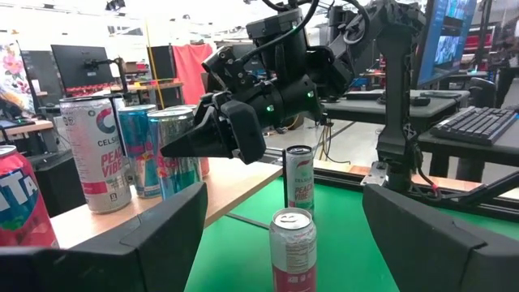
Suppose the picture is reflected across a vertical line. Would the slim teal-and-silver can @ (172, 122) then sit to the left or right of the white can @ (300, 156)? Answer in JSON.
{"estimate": "right"}

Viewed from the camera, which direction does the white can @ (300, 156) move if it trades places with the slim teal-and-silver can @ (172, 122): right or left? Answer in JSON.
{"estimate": "left"}

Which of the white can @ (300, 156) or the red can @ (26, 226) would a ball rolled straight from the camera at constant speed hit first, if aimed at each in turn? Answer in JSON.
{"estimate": "the red can"}

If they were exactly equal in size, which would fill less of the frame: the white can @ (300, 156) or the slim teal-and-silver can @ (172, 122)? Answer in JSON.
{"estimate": "the white can"}

